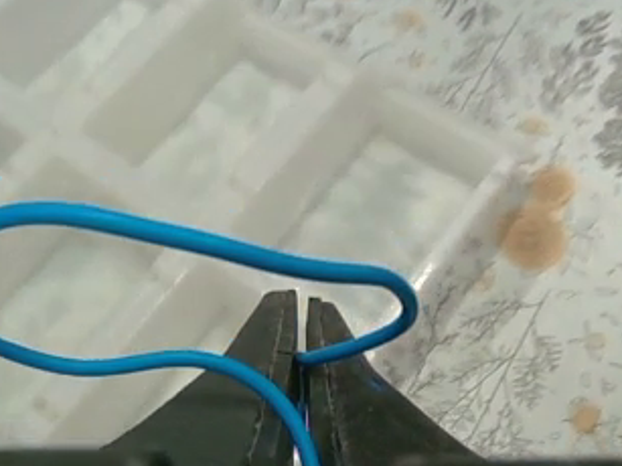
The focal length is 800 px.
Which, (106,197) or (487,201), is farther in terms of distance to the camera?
(106,197)

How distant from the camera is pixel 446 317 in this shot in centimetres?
49.6

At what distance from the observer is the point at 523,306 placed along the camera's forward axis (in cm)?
49.5

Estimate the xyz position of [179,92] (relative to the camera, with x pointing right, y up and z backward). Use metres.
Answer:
(-0.092, 0.099, -0.558)

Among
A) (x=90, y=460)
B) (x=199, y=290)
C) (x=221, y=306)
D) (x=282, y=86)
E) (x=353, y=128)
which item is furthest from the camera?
(x=282, y=86)

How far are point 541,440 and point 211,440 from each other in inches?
16.34

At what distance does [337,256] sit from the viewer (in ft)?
1.700

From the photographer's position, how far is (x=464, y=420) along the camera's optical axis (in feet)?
1.530

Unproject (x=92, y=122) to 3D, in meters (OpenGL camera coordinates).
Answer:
(-0.138, 0.070, -0.499)

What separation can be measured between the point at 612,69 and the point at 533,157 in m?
0.098

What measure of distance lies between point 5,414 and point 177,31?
0.879 ft

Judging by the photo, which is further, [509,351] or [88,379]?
[509,351]

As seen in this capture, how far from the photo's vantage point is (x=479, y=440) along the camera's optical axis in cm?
46.1

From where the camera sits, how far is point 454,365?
48.2 cm

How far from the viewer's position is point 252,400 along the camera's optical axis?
0.095 meters

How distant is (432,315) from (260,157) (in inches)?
5.73

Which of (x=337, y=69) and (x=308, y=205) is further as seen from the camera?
(x=308, y=205)

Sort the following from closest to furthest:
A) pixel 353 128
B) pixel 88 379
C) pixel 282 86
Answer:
pixel 88 379, pixel 353 128, pixel 282 86

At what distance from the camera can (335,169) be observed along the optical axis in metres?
0.543

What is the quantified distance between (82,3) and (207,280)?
0.285 metres

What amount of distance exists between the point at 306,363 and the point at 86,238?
0.454 meters

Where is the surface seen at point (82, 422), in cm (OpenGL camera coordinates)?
(-12.2, -10.1, -42.3)

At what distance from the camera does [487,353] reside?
484 mm
